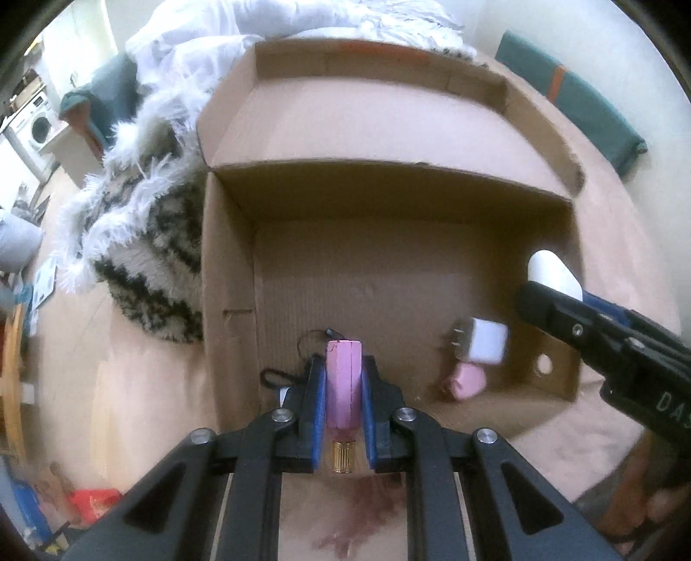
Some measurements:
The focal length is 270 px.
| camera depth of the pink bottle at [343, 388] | 102mm |
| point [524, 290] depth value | 103mm |
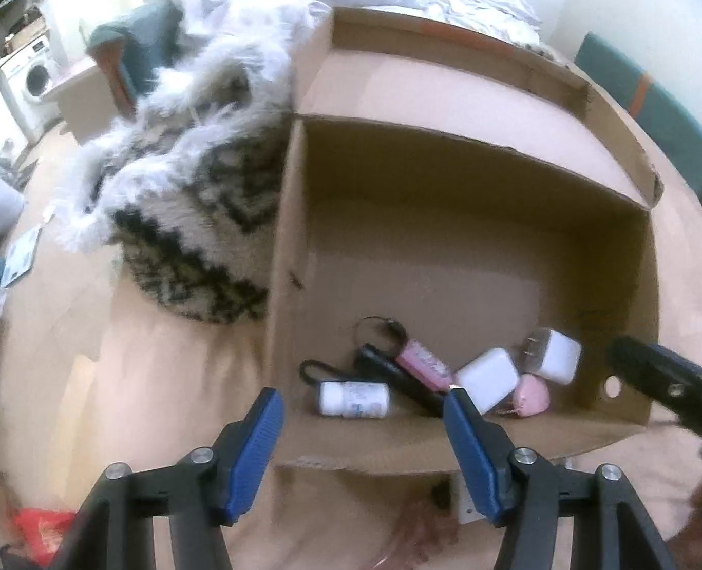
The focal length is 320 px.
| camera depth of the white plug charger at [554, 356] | 222mm |
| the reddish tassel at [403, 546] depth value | 173mm |
